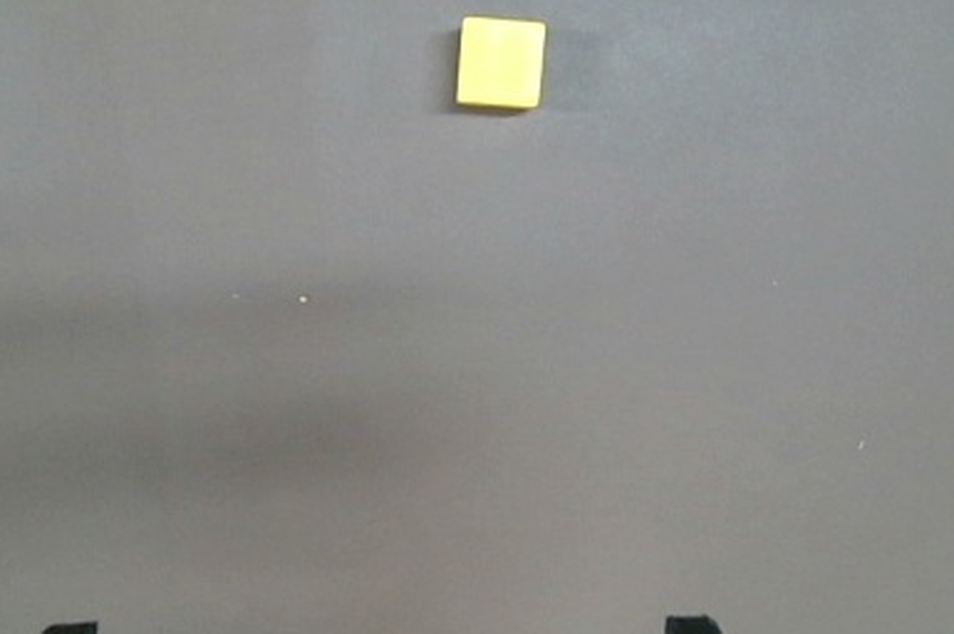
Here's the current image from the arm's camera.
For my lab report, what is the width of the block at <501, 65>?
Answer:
5.4 cm or so.
